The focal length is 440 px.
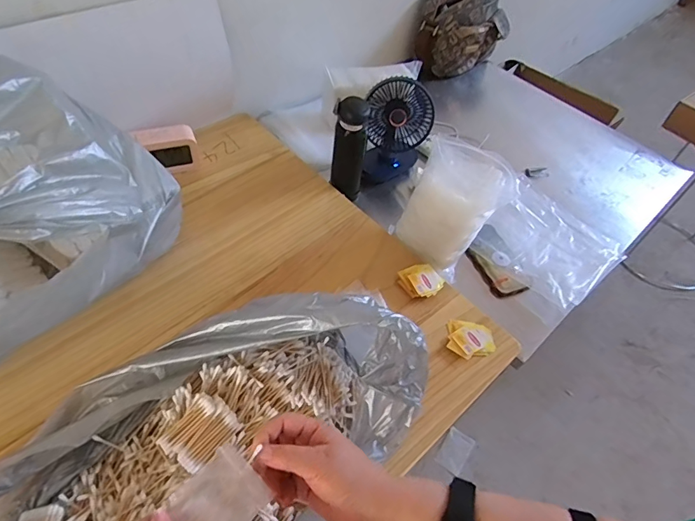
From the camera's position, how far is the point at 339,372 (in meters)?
0.609

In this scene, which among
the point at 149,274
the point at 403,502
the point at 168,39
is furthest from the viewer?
the point at 168,39

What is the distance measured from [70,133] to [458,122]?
3.953ft

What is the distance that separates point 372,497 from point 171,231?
1.734ft

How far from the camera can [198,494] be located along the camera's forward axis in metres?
0.487

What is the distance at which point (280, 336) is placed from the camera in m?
0.531

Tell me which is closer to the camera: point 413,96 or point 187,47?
point 187,47

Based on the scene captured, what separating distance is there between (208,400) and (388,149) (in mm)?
711

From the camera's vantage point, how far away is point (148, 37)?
0.796 meters

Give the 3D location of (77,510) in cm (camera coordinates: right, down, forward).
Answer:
(-30.7, 28.5, 50.6)

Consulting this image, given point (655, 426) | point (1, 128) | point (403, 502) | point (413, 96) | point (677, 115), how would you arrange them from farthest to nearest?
point (677, 115), point (655, 426), point (413, 96), point (1, 128), point (403, 502)

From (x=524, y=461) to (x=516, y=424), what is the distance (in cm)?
9.7

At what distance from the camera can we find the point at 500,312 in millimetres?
857

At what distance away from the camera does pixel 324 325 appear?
20.21 inches

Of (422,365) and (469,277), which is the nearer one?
(422,365)

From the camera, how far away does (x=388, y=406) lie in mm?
555

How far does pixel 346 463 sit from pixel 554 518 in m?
0.184

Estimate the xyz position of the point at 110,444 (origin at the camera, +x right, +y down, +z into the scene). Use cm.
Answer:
(-29.0, 22.5, 54.4)

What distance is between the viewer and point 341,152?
0.858 meters

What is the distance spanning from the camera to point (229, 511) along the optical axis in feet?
1.612

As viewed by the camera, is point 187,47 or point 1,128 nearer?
point 1,128

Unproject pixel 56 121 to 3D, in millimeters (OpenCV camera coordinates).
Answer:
(-346, -165, 529)

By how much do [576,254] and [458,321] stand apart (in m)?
0.362
